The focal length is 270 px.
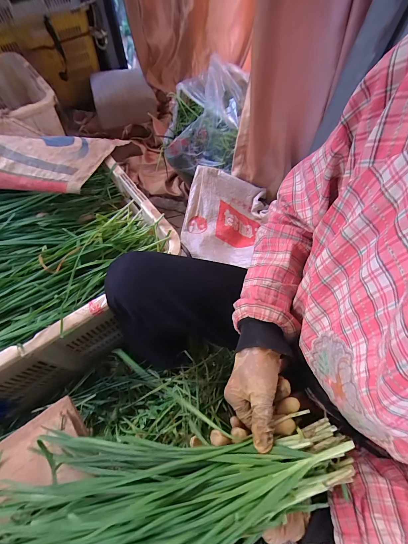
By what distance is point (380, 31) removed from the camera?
0.45 meters

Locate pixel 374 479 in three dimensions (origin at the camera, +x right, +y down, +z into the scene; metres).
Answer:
(0.185, 0.224, 0.287)

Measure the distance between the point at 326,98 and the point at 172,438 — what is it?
833 millimetres

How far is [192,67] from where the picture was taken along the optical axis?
1.19 m

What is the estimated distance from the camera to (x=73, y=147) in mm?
631

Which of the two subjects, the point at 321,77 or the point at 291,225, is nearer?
the point at 291,225

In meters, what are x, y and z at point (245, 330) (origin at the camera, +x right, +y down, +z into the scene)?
(0.052, 0.074, 0.333)

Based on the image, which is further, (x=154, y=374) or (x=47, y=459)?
(x=154, y=374)

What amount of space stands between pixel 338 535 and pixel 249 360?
0.19 meters

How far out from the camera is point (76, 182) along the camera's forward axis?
583mm

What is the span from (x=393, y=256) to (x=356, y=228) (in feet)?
0.14

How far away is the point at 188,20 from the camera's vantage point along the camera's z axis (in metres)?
0.99

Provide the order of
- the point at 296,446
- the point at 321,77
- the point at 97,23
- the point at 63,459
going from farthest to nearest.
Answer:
the point at 97,23 > the point at 321,77 > the point at 63,459 > the point at 296,446

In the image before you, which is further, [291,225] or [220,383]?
[220,383]

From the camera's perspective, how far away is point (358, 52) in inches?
19.31

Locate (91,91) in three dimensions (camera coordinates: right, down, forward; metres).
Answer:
(-0.503, -0.806, 1.185)

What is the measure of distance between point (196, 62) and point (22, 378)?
1.35m

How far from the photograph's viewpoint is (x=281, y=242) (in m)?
0.36

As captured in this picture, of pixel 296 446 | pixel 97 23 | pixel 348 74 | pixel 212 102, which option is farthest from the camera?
pixel 97 23

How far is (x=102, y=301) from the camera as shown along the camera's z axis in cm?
49.3

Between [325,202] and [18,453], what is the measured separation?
49.4 centimetres

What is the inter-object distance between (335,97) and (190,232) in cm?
44.6

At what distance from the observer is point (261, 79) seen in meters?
0.59
